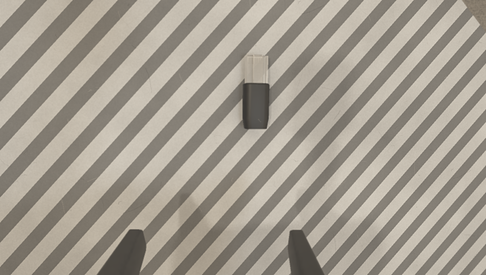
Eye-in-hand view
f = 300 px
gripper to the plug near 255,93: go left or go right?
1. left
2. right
2

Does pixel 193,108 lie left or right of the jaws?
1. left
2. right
1

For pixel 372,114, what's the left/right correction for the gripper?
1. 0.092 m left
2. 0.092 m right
2

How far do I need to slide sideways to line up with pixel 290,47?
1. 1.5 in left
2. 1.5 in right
2

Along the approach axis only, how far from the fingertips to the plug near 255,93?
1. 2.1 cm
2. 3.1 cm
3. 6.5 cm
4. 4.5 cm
3

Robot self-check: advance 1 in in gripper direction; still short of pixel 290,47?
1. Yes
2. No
1

